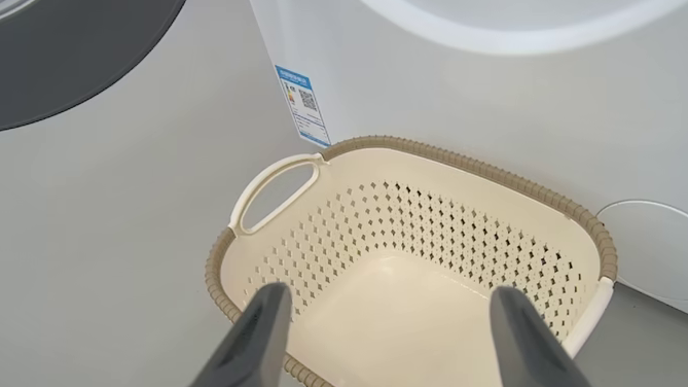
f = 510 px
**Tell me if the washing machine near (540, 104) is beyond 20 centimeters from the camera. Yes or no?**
yes

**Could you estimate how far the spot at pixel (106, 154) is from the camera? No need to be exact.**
82 centimeters

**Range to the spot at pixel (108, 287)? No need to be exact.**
60 centimeters

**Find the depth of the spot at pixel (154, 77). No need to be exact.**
98 centimeters

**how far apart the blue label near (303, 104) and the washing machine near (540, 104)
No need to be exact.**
33 centimeters

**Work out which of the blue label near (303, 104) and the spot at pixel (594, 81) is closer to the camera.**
the spot at pixel (594, 81)

